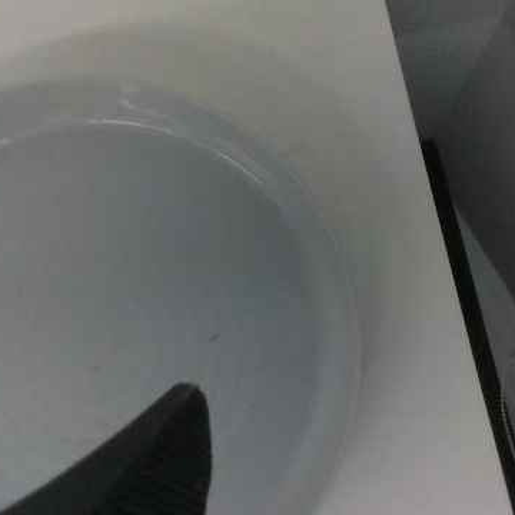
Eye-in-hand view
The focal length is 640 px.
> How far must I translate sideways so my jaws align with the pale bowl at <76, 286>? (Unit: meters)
0.100 meters to the left.
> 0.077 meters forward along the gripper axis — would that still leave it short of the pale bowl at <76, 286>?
Yes.
